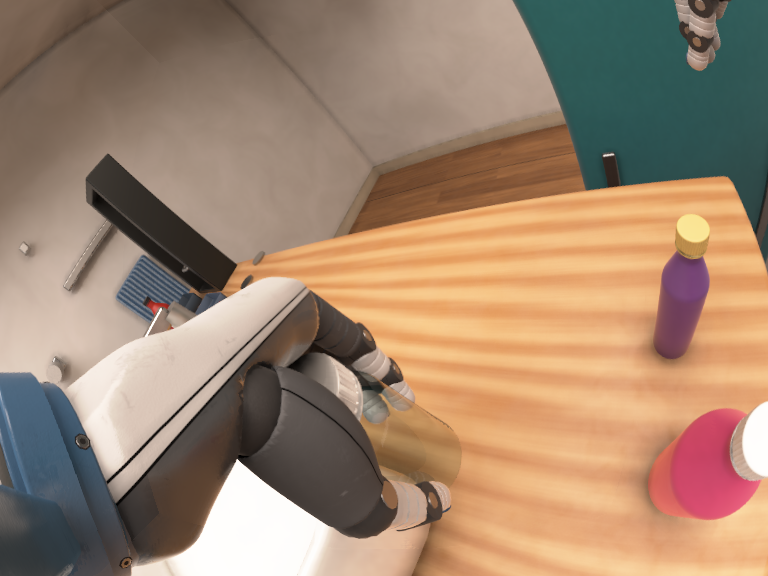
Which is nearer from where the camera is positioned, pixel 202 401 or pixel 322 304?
pixel 202 401

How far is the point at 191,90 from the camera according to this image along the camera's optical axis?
1.712 meters

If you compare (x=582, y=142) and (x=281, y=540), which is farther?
(x=582, y=142)

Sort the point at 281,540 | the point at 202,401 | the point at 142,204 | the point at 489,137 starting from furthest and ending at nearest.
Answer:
1. the point at 489,137
2. the point at 142,204
3. the point at 281,540
4. the point at 202,401

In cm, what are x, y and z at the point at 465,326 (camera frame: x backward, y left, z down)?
(-43.1, -10.8, 5.1)

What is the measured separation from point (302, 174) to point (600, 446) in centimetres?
257.4

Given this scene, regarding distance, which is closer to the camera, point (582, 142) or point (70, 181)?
point (582, 142)

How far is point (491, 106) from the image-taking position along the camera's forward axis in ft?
6.907

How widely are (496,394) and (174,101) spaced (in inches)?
93.65

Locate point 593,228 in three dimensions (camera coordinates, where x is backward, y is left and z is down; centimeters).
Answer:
(-38.7, -28.6, -8.1)

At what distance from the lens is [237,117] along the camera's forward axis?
2000 mm

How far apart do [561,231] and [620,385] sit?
0.769ft

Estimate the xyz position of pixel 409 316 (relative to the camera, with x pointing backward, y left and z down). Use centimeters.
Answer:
(-50.3, -3.9, 4.3)

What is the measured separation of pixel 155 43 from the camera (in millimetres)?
1445

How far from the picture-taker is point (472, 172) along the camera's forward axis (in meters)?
2.240

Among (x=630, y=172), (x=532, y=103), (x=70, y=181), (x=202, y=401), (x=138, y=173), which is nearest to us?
(x=202, y=401)

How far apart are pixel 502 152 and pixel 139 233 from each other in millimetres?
2272

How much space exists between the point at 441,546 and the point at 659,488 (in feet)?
0.740

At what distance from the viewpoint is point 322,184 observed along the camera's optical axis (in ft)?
8.520

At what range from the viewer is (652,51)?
310mm

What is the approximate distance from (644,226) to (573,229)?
104mm

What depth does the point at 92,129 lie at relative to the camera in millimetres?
1242

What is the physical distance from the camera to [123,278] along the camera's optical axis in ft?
4.776
